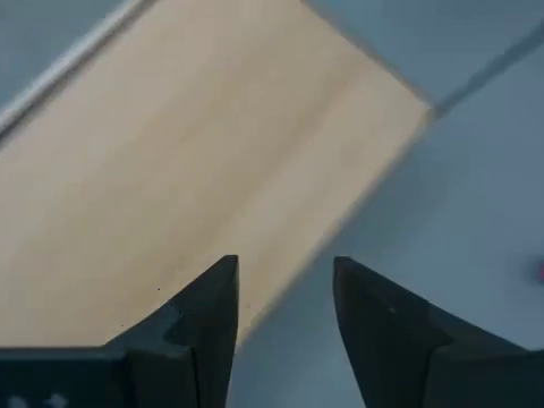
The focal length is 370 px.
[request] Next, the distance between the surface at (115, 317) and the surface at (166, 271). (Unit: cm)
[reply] The distance separating the surface at (115, 317) and the surface at (166, 271) is roughly 4.1 centimeters.
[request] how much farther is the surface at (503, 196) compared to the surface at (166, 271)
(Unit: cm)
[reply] The additional distance from the camera to the surface at (503, 196), beyond the surface at (166, 271), is 8.3 centimeters.
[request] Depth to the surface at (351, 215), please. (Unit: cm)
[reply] Measured from the camera, the surface at (351, 215) is 30.0 centimeters away.
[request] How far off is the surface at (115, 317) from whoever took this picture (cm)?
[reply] Seen from the camera, the surface at (115, 317) lies at a depth of 21.8 centimeters.
